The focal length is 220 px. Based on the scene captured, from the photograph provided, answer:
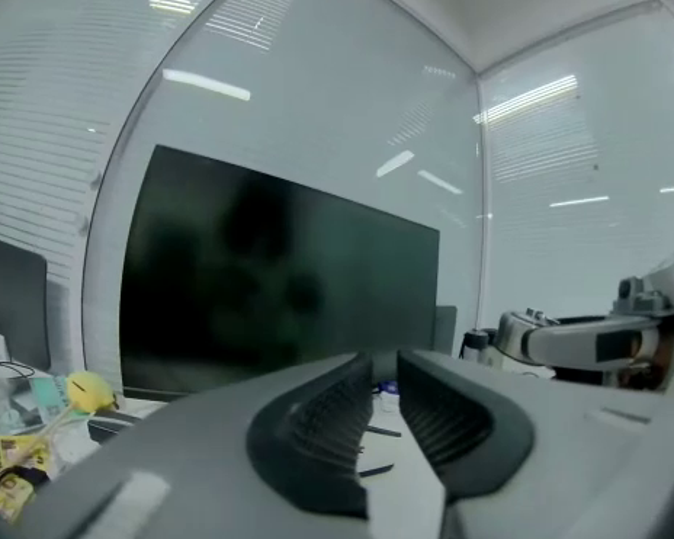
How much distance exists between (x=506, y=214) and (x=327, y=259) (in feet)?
2.780

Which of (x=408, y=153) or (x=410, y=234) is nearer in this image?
(x=410, y=234)

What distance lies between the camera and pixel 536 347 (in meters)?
0.108

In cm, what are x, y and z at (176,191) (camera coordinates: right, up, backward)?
(-23.2, 10.4, -27.2)

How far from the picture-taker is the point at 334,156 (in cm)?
53.7

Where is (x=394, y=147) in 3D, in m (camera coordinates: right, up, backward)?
(0.175, 0.391, -0.615)

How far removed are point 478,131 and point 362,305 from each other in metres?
1.098

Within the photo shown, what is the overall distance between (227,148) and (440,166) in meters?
0.711

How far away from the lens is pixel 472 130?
0.809 meters

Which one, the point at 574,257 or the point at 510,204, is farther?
the point at 510,204

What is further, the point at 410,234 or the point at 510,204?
the point at 510,204

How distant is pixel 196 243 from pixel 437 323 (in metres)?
0.669

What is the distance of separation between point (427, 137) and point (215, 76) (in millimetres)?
706

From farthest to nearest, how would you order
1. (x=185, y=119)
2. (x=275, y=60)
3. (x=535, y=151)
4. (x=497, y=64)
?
(x=497, y=64)
(x=535, y=151)
(x=275, y=60)
(x=185, y=119)

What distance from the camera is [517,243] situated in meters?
0.695

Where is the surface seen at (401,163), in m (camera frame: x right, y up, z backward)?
(0.202, 0.342, -0.630)

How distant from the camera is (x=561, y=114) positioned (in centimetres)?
46.6

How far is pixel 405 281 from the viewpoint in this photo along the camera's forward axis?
18.18 inches

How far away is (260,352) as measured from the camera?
1.087ft

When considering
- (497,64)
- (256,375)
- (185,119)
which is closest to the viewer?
(256,375)

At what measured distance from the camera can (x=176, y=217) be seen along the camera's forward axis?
0.275 m

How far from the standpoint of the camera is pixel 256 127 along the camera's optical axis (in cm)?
45.0

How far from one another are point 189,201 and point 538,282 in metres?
1.019
